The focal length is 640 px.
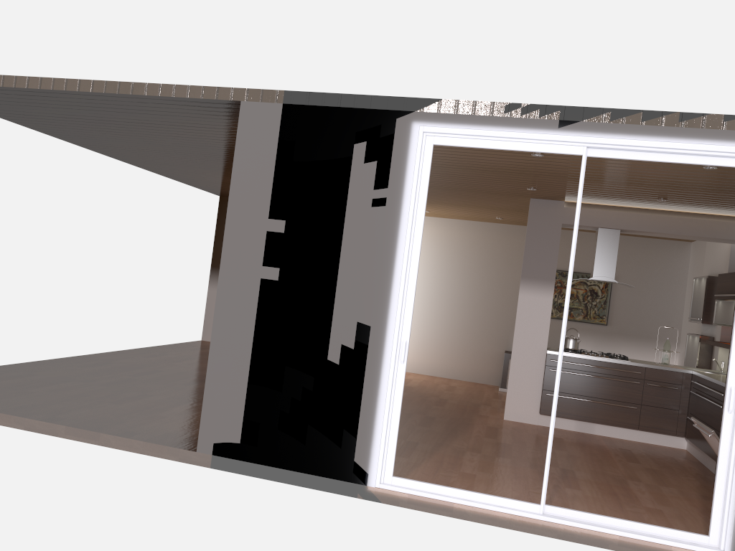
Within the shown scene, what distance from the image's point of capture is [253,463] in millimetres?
4736

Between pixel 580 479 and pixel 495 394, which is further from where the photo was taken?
pixel 495 394

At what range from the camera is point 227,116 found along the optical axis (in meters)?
5.44

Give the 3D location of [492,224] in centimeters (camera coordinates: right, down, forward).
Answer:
(210, -85, 1071)

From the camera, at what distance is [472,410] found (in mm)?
8026

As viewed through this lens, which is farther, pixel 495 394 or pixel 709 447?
pixel 495 394

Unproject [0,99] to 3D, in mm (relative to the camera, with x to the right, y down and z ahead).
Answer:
(-3384, -1624, 5867)

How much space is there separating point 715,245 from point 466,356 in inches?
163

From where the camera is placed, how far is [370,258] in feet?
15.1

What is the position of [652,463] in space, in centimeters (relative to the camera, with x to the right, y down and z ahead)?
(284, 187, 636)

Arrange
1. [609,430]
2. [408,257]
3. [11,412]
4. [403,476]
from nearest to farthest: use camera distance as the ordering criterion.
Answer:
1. [408,257]
2. [403,476]
3. [11,412]
4. [609,430]

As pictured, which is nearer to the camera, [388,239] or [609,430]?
[388,239]

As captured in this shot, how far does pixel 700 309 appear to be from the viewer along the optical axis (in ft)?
26.4

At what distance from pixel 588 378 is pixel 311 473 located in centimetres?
409

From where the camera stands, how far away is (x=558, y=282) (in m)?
10.4

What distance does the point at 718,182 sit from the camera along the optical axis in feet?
18.5

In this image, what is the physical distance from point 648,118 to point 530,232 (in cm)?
354

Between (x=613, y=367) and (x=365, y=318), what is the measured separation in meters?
4.05

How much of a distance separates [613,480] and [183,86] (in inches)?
192

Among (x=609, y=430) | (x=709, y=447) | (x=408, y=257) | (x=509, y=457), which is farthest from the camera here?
(x=609, y=430)

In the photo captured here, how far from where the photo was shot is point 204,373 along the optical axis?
27.3ft

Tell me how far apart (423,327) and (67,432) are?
22.0 ft

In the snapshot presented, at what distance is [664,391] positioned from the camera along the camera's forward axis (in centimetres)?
723
